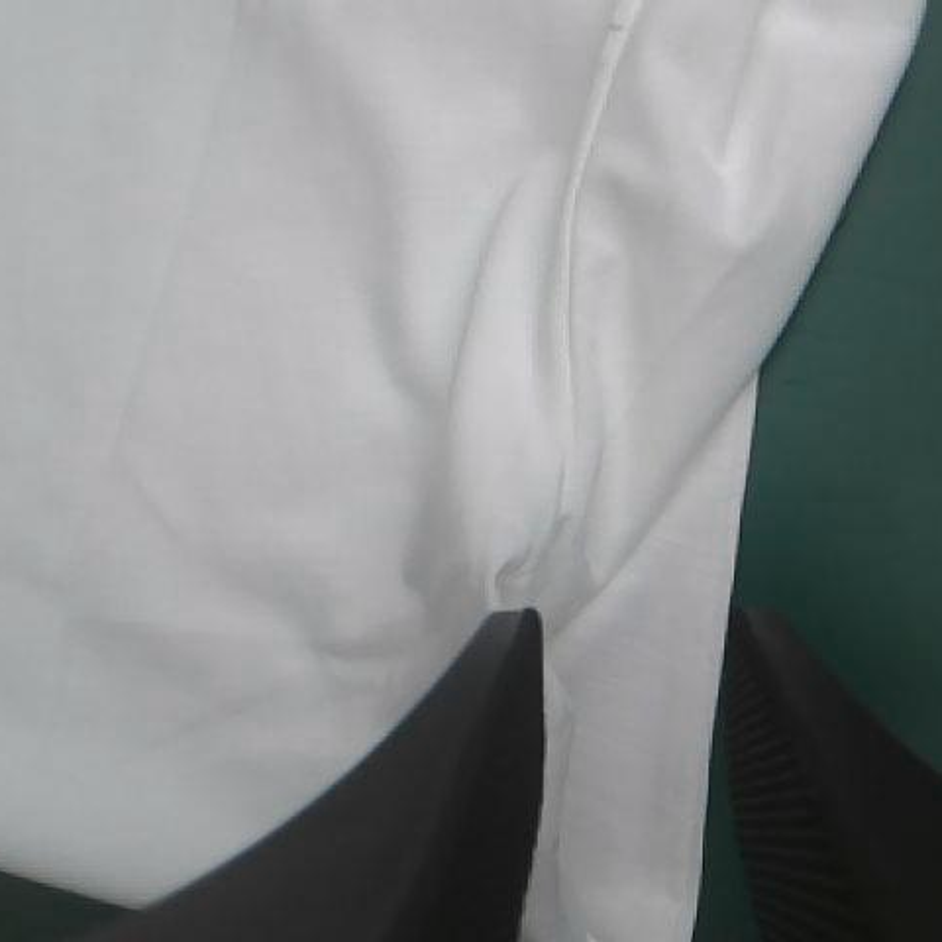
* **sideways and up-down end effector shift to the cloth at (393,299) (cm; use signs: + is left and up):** 5.5, 2.0
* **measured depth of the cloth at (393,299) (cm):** 23.1
